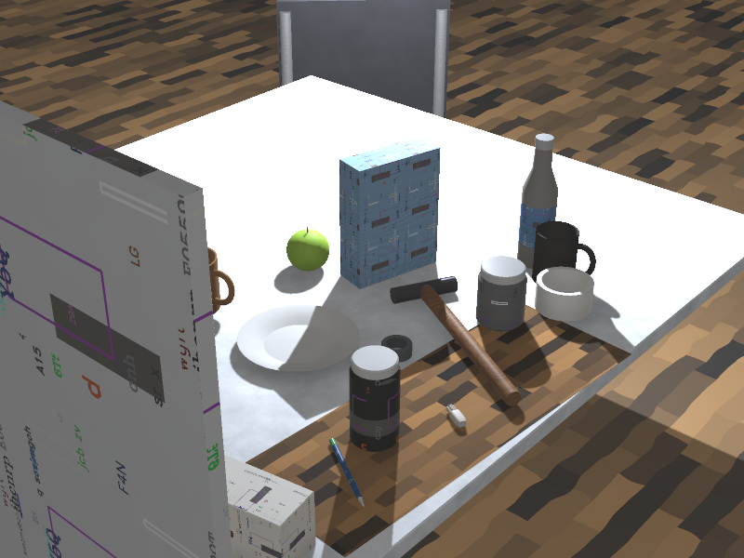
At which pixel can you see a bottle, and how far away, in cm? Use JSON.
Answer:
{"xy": [537, 198], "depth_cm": 187.8}

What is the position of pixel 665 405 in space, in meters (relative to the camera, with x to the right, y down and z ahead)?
(0.708, 0.304, 2.740)

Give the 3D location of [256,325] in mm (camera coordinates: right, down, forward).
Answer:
(-180, 73, 1763)

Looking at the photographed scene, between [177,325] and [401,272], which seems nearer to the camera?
[177,325]

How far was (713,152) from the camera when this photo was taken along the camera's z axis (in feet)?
13.21

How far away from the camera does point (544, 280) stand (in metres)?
1.84

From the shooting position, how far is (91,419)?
114.6 centimetres

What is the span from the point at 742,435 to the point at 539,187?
1.09 meters

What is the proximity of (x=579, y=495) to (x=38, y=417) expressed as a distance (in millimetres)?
1507

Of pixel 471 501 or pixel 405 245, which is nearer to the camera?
pixel 405 245

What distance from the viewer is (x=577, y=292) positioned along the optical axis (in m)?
1.78

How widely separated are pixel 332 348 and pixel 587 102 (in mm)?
2969

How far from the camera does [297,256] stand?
190.0cm

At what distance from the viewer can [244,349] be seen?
5.584 feet

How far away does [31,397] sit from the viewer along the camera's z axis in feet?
4.01

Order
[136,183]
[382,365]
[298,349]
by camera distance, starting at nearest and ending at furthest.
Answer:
[136,183], [382,365], [298,349]

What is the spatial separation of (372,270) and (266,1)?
398.3cm

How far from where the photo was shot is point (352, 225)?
184.3 cm
